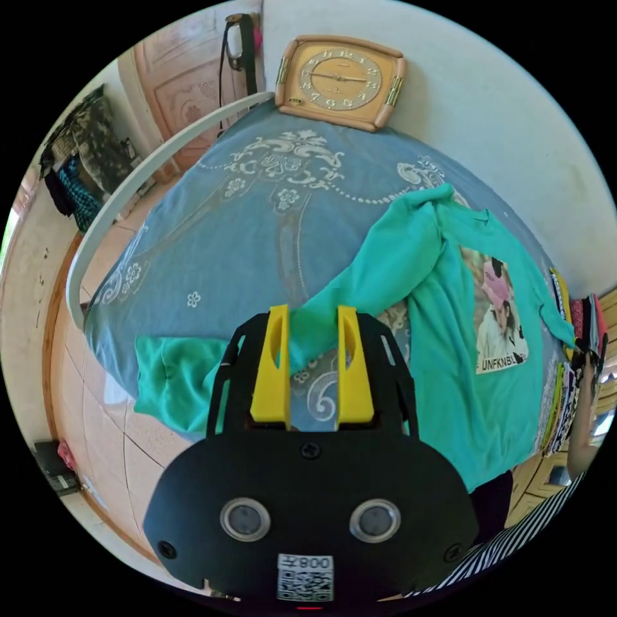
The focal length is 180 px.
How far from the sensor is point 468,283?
0.250 m

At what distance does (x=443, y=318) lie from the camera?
0.243 m

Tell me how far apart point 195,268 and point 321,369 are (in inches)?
9.58

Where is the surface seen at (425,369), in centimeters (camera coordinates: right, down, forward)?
(16.8, 8.2, 22.6)

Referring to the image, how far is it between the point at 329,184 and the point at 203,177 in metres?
0.284

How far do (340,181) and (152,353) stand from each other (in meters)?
0.456

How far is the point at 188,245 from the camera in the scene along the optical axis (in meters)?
0.253

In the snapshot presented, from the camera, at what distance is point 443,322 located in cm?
24.2

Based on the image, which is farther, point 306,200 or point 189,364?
point 306,200

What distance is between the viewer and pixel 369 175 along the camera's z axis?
328 millimetres

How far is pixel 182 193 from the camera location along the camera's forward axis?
0.279m

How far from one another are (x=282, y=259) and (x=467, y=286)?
1.071 feet

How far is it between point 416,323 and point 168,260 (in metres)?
0.414

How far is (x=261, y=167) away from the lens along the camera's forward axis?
1.012 feet

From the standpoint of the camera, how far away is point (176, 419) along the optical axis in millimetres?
164

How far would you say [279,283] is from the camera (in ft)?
0.820

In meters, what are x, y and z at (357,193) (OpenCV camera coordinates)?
(0.093, -0.242, 0.308)

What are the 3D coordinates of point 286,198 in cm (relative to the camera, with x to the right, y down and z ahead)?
(-4.5, -21.2, 29.0)

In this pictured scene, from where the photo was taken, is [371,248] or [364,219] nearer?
[371,248]

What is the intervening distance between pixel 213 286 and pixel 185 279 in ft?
0.179
